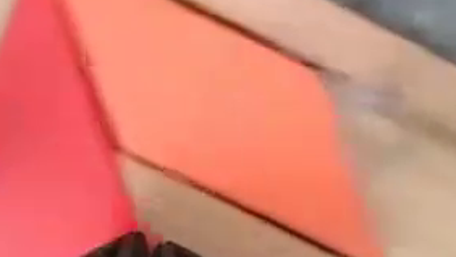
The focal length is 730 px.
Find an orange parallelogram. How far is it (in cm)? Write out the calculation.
Pixel: (214, 102)
Edges: (181, 178), (248, 38)
Size in pixels = √((248 - 181)² + (178 - 38)²) = 155 px
Physical size ≈ 2.7 cm
Depth = focal length · physical size / size in pixels = 730 · 2.7 / 155 = 12.7 cm
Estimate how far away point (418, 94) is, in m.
0.125
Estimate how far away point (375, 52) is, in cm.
12.4
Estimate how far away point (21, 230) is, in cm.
13.1
